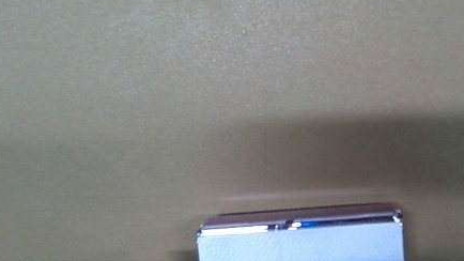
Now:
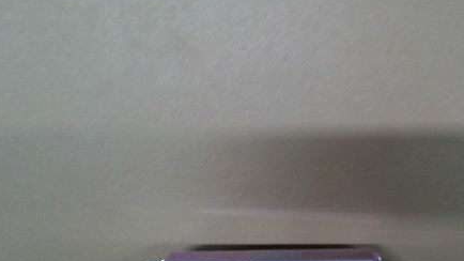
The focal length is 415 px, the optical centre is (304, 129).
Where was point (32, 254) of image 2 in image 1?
[80, 213]
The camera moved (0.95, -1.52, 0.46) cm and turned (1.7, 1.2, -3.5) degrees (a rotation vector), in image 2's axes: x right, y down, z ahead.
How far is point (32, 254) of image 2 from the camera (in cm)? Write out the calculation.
Match in image 1: (80, 213)
Lens distortion: small
Without the rotation = (80, 213) rotated by (-1.7, -1.2, 3.5) degrees = (62, 213)
Parallax in y = 213 − 254 = -41 px
Pixels from centre = 213 − 129 = 84 px
Depth = (focal length × move down − pixels from centre × move ahead) / parallax = (415 × (-1.52) − 84 × 0.46) / (-41) = (-630.8 − 38.64) / (-41) = -669.44 / (-41) = 16.3 cm
